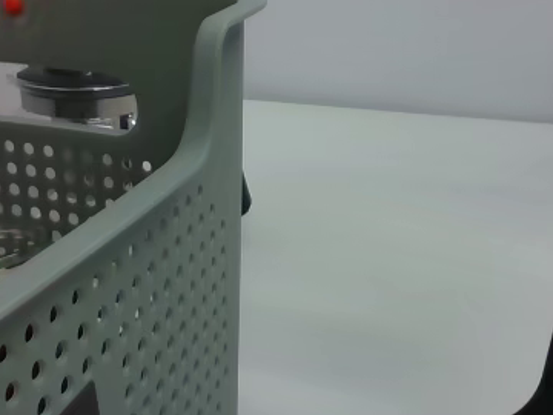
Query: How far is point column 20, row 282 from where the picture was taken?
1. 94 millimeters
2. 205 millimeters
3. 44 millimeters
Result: 2. 205 millimeters
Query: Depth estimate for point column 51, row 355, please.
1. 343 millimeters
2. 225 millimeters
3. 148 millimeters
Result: 2. 225 millimeters
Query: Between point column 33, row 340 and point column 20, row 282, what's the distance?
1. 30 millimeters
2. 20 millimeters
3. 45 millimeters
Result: 2. 20 millimeters
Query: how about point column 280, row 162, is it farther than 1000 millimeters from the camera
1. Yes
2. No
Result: 2. No
